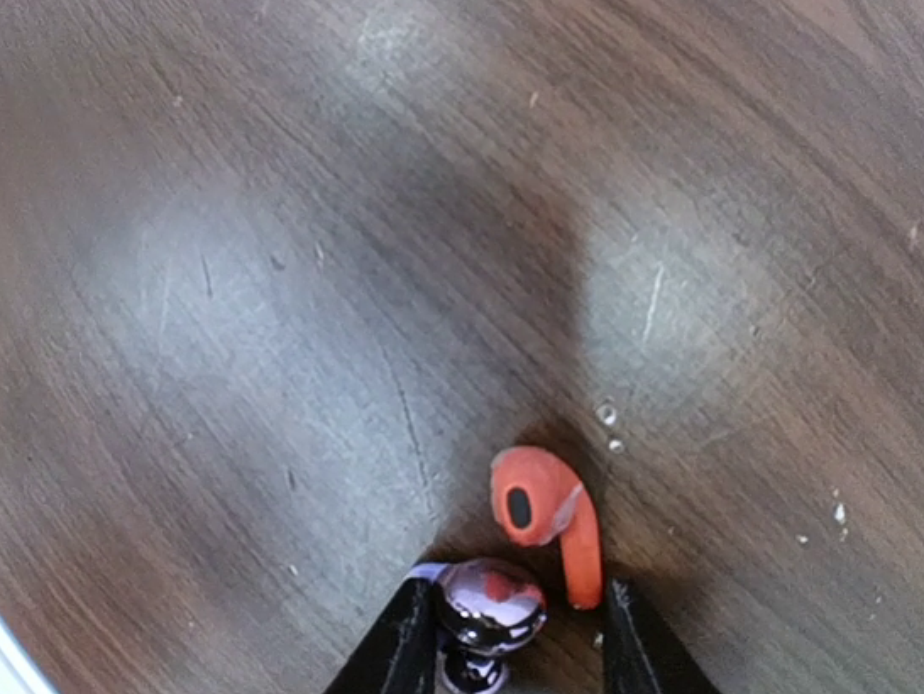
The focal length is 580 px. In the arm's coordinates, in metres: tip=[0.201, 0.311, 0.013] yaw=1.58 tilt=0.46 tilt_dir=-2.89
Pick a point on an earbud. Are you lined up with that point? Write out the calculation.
Earbud: pixel (540, 498)
Spot straight below the gripper: (518, 608)
Gap right in the picture ≈ 0.005 m
Gap up in the picture ≈ 0.024 m
Picture right, in the arm's axes = (cos(yaw), sin(yaw)) = (cos(1.58), sin(1.58)) = (-0.009, 1.000)
Picture up, in the arm's axes = (-sin(yaw), cos(yaw)) = (-1.000, -0.009)
Move = gap right * picture right + gap up * picture up = 0.005 * (-0.009, 1.000) + 0.024 * (-1.000, -0.009) = (-0.024, 0.005) m
Target = tip + move = (0.201, 0.311) + (-0.024, 0.005) = (0.177, 0.316) m
Distance to move = sqrt((-0.024)^2 + 0.005^2) = 0.025 m
Lined up (within 0.02 m)? 0.025 >= 0.02, so no
